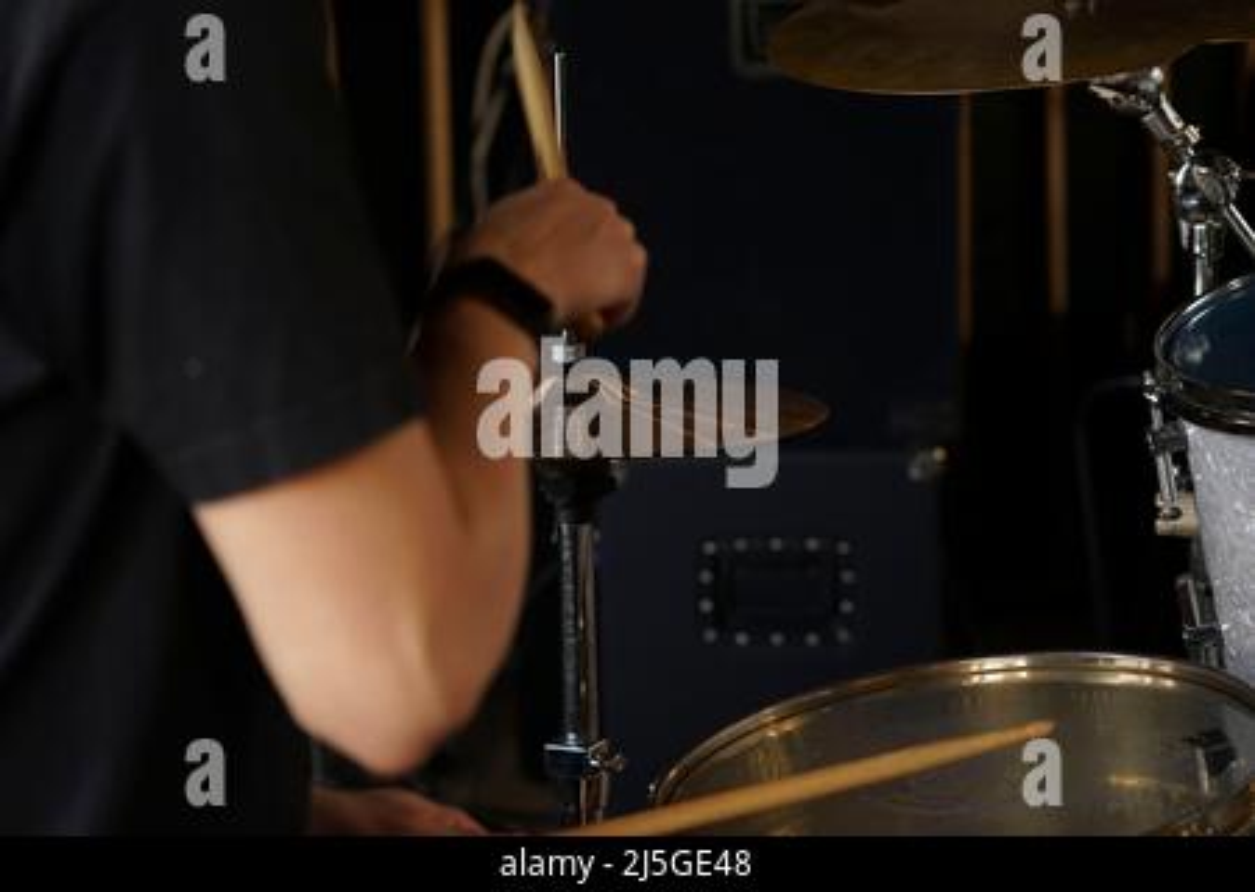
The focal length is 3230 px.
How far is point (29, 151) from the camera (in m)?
1.434
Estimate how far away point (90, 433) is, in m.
1.515
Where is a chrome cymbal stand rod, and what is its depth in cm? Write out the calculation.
Position in the image: (578, 597)
Opposite edges: (561, 57), (584, 820)
Size in pixels = sqrt((584 - 561)**2 + (820 - 57)**2) = 763 px
Real size ~ 53.0 cm
Distance from the camera = focal length * real size / size in pixels = 3230 * 53.0 / 763 = 224.4 cm
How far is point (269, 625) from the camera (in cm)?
146.1
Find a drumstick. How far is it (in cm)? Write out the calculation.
Position in the image: (812, 784)
Opposite edges: (561, 834), (1052, 728)
Size in pixels = sqrt((1052 - 561)**2 + (834 - 728)**2) = 502 px
Real size ~ 26.2 cm
Distance from the camera = focal length * real size / size in pixels = 3230 * 26.2 / 502 = 168.6 cm
